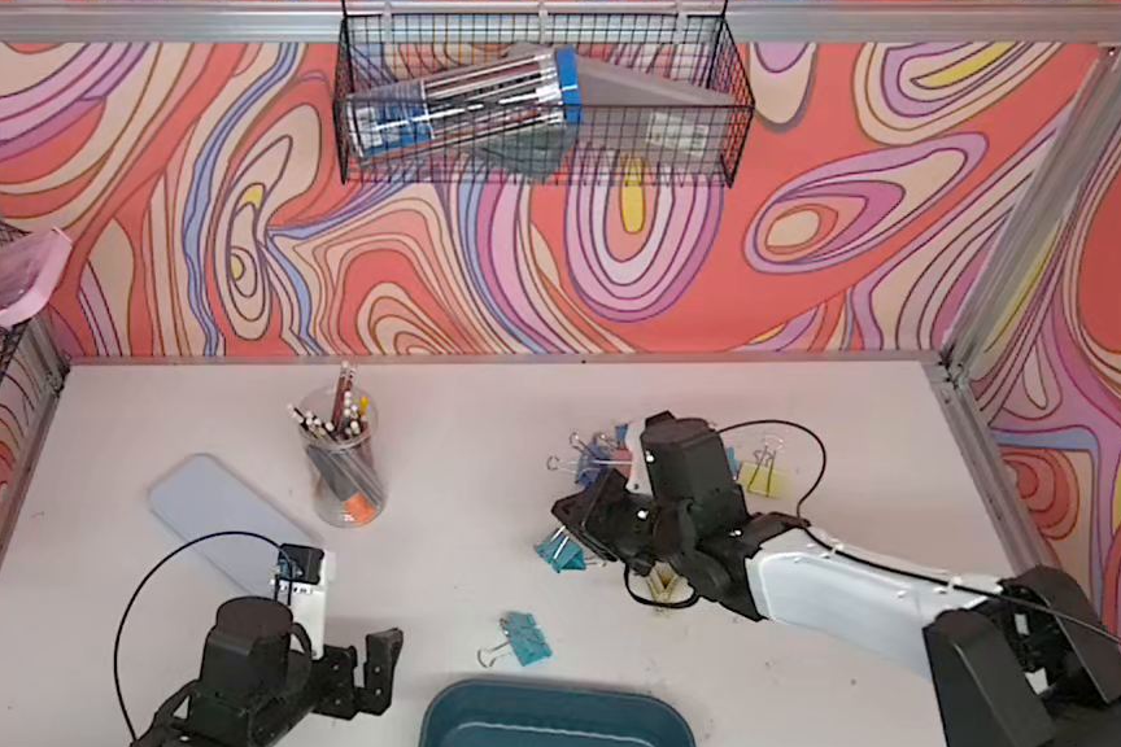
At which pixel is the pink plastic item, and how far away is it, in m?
(11, 285), 0.786 m
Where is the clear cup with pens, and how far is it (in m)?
(343, 457), 0.982 m
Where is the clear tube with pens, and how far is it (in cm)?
(542, 91), 79.4 cm
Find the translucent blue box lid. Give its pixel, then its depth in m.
(210, 509), 1.063 m
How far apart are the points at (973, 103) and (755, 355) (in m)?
0.384
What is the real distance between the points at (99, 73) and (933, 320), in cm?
104.2
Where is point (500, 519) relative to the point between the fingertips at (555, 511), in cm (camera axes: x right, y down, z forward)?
-5.1, 1.7, 12.2
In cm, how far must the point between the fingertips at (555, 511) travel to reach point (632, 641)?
16.1
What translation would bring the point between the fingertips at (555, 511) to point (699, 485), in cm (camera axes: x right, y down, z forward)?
9.4, -3.4, -20.2
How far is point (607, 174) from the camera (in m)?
1.078
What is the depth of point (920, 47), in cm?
95.7
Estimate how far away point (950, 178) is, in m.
1.078
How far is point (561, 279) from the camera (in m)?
1.182
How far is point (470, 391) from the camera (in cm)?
126.1
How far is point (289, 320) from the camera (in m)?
1.217
